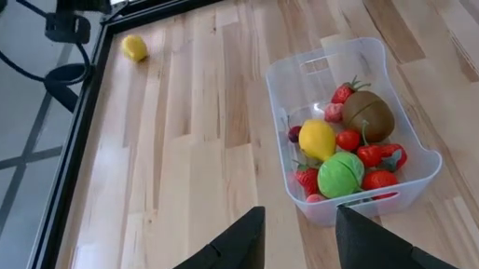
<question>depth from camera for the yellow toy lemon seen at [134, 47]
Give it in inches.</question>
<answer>21.5</answer>
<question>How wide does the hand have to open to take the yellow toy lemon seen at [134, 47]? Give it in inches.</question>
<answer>1.7</answer>
